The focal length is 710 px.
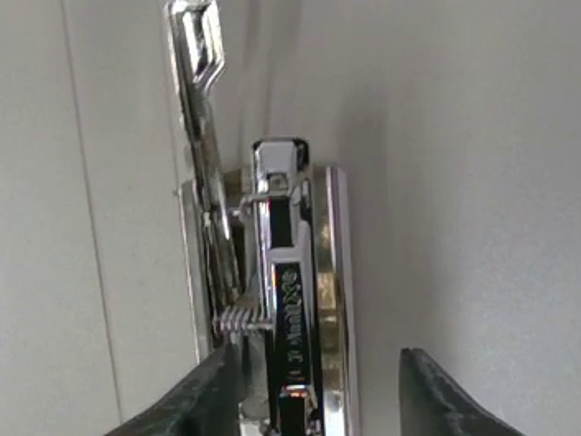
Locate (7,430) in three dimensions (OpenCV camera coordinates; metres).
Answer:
(-0.070, 0.053, 0.177)

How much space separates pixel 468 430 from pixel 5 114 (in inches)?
4.86

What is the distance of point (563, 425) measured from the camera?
16.2 centimetres

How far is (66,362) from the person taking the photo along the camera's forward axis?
173 millimetres

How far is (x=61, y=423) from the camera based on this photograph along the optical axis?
0.176 metres

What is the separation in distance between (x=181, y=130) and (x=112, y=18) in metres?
0.028

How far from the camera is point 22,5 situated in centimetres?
16.1

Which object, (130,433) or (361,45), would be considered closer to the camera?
(130,433)

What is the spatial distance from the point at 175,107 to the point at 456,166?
0.063 meters

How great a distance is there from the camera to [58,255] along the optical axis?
169 millimetres

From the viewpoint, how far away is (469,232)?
6.20 inches

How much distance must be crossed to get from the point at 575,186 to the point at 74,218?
113 millimetres

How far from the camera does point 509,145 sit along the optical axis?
0.505 feet

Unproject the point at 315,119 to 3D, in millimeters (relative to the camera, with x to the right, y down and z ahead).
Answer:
(6, -21, 157)

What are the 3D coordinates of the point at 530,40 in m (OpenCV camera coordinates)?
(0.051, -0.038, 0.150)

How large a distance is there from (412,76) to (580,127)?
0.038 meters

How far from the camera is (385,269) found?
0.527 ft

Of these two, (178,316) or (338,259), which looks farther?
(178,316)

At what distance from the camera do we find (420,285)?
160mm

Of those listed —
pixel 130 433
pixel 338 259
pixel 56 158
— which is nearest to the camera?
pixel 130 433

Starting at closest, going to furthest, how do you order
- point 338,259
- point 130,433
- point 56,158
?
point 130,433, point 338,259, point 56,158

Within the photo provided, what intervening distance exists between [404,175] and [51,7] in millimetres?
85
